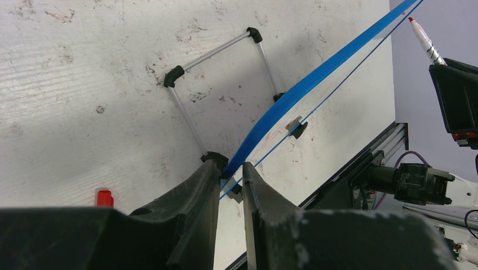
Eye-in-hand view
how far till the fingertips are even with the marker at (x=437, y=60)

166mm forward.

sideways move needed to align with the marker at (x=437, y=60)?

233mm to the right.

Lateral offset direction of the small red cap at (x=105, y=201) relative to the TCP: left or right?

The small red cap at (x=105, y=201)? left.

The small red cap at (x=105, y=201): how far in front of the fingers, along the direction the hand points?

Something like 10mm.

